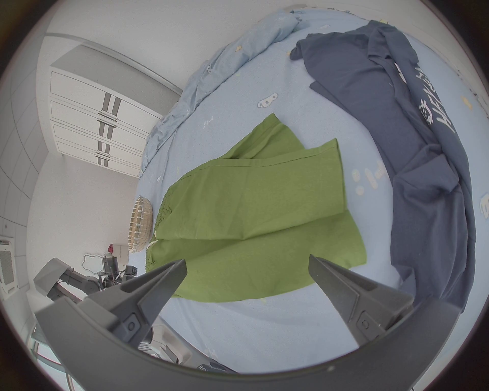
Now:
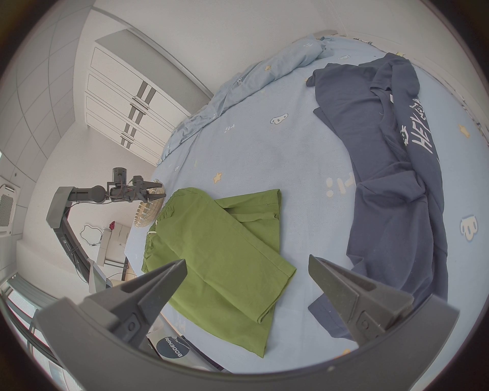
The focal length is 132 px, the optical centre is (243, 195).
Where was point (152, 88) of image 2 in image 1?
[116, 98]
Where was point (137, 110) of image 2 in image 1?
[106, 125]
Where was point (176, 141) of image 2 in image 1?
[153, 148]
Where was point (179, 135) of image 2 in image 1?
[154, 141]
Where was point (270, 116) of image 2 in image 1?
[255, 99]
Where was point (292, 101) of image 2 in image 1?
[278, 78]
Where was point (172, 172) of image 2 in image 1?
[155, 184]
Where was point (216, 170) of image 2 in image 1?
hidden
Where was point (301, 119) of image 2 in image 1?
[296, 97]
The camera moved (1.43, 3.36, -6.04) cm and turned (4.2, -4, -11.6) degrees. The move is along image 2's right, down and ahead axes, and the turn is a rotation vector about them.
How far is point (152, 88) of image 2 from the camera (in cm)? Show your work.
Same point in image 1: (116, 98)
Lens distortion: too large to triangulate
Depth by eye ≈ 92.8 cm
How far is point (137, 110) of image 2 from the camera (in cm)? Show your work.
Same point in image 1: (106, 125)
Lens distortion: too large to triangulate
Depth by eye ≈ 113.7 cm
